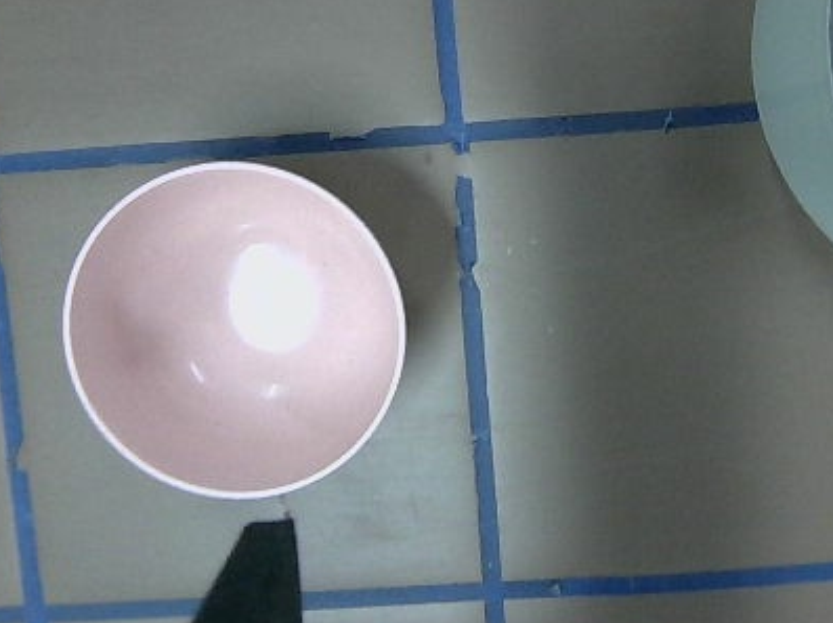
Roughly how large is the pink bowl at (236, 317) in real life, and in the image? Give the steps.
Real span ≈ 15.2 cm
Opposite edges: (157, 178), (310, 482)
Apparent span = √((310 − 157)² + (482 − 178)²) = 340 px
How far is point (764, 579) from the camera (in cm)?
51.3
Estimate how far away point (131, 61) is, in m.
0.499
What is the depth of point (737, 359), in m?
0.502
